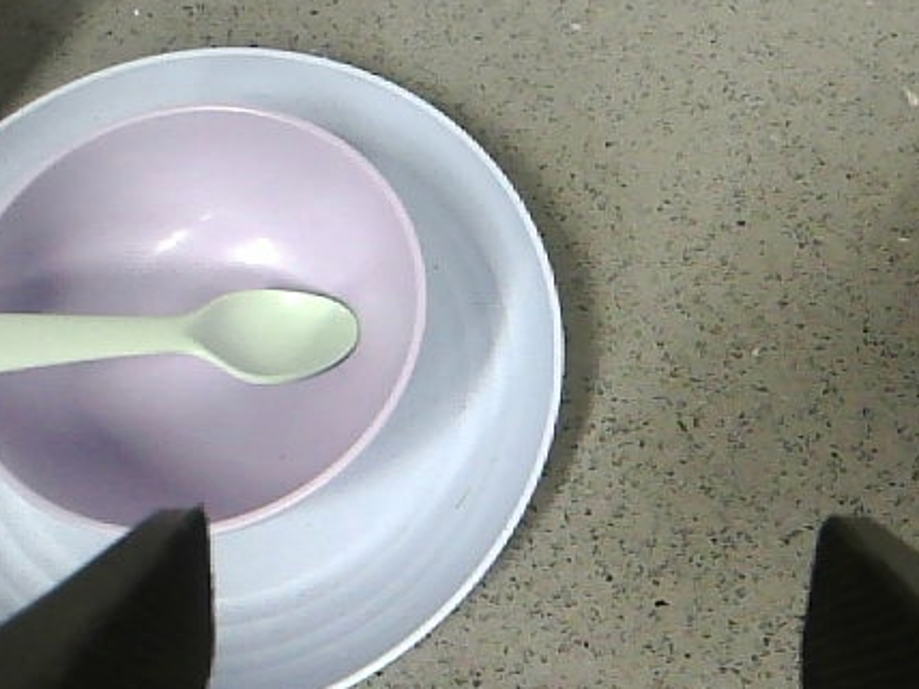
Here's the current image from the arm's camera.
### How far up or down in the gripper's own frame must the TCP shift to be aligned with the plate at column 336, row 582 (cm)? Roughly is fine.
12 down

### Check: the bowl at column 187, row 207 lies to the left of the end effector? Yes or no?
yes

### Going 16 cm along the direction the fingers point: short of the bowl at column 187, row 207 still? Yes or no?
yes

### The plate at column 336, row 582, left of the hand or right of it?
left

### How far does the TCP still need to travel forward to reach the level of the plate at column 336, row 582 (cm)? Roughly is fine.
17

